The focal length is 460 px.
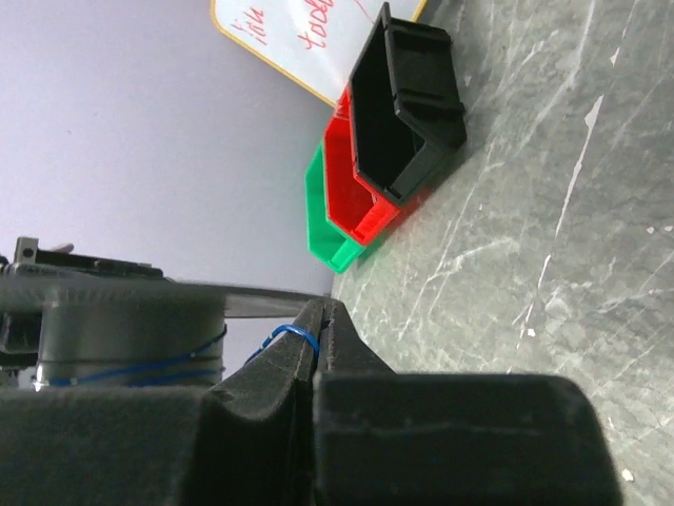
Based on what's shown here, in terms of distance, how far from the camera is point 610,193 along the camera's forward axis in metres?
0.29

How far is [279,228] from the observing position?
0.85 meters

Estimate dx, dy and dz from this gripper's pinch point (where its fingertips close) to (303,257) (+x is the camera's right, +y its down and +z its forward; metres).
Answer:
(-0.060, -0.009, 0.734)

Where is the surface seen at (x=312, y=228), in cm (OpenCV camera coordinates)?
(-4.0, -4.1, 75.1)

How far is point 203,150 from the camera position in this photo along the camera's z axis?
0.76 meters

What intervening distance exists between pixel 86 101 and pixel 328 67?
372mm

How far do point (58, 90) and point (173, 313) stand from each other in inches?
25.28

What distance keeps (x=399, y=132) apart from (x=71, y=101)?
1.648 feet

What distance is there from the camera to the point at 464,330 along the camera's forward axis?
17.29 inches

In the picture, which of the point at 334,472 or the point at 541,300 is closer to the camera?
the point at 334,472

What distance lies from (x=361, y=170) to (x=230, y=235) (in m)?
0.38

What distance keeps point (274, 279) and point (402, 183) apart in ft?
1.47

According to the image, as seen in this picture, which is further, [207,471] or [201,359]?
[201,359]

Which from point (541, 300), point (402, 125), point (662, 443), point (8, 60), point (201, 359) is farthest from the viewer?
point (8, 60)

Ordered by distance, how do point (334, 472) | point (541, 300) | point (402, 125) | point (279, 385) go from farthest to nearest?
point (402, 125) > point (541, 300) > point (279, 385) > point (334, 472)

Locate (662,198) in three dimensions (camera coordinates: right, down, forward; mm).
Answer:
(186, -31, 255)

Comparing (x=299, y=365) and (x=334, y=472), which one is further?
(x=299, y=365)

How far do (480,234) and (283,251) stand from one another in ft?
1.65

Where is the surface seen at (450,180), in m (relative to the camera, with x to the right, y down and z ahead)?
(0.120, -0.077, 0.483)

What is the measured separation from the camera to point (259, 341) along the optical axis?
0.93m

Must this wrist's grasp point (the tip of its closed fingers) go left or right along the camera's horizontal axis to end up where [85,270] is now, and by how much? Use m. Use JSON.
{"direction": "left", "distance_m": 0.164}

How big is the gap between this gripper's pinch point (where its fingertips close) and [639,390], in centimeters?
22.1

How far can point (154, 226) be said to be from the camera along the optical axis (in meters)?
0.79

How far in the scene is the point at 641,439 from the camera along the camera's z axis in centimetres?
25.9

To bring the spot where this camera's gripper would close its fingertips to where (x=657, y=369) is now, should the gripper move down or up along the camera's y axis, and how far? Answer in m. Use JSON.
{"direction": "down", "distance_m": 0.048}

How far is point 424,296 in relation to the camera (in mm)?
523

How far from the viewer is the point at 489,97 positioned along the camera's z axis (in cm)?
42.0
